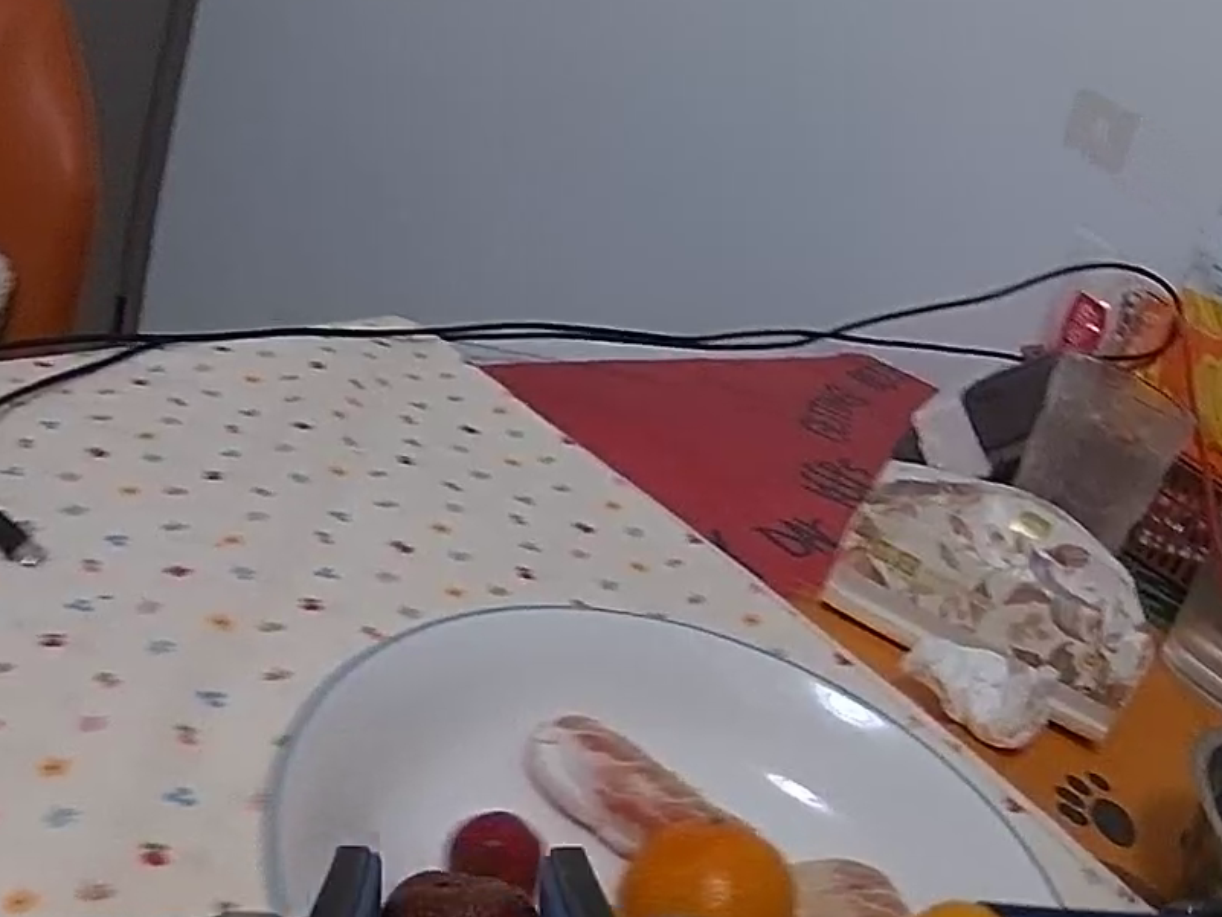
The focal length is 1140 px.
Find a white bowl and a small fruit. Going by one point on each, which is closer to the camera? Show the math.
White bowl: at (414, 733), depth: about 28.7 cm
Small fruit: at (710, 870), depth: about 24.7 cm
Comparison: 24.7 < 28.7
Closer to the camera: small fruit
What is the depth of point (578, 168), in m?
1.103
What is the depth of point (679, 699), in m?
0.328
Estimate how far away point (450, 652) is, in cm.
30.4
